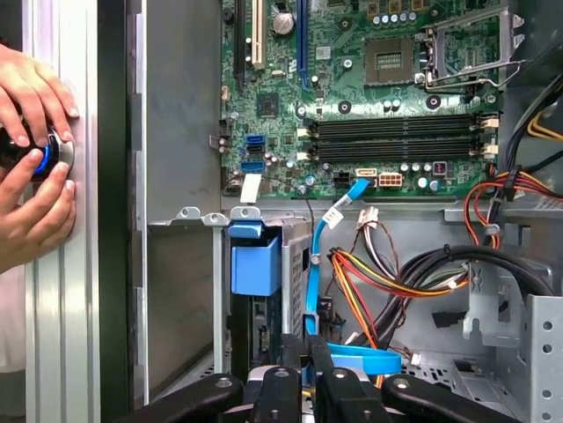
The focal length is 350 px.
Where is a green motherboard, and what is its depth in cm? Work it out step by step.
Position in the image: (329, 105)
Endpoints: (222, 99), (499, 99)
Size in pixels = 499 - 222 = 277 px
Physical size: about 24.6 cm
Distance from the camera = focal length * physical size / size in pixels = 350 * 24.6 / 277 = 31.1 cm
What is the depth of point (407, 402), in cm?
9.9
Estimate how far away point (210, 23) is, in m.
0.328
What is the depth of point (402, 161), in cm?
30.5
